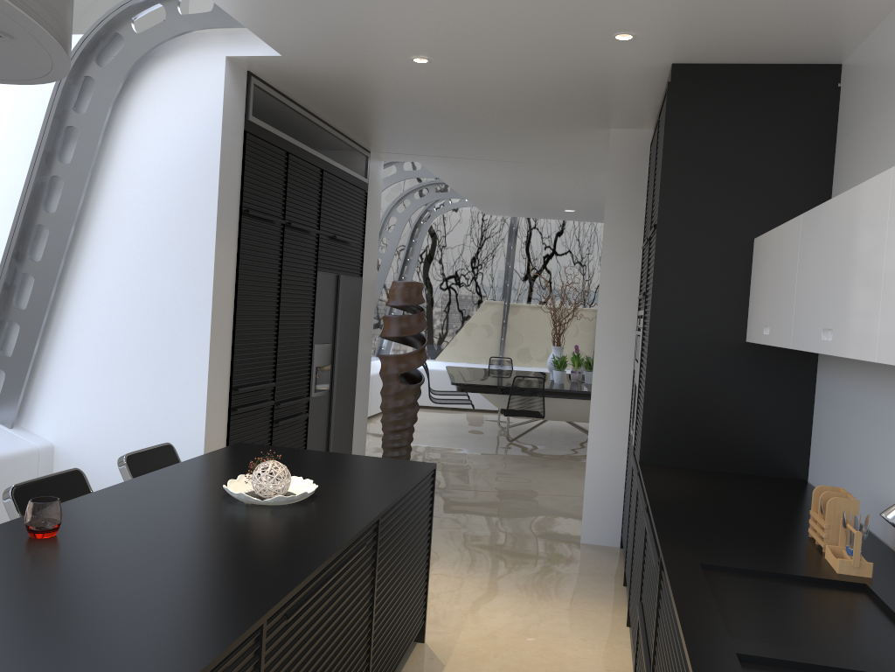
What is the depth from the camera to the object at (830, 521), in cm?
268.4
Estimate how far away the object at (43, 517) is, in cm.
224.1
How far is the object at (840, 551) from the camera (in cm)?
244.6
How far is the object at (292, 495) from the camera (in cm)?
284.7
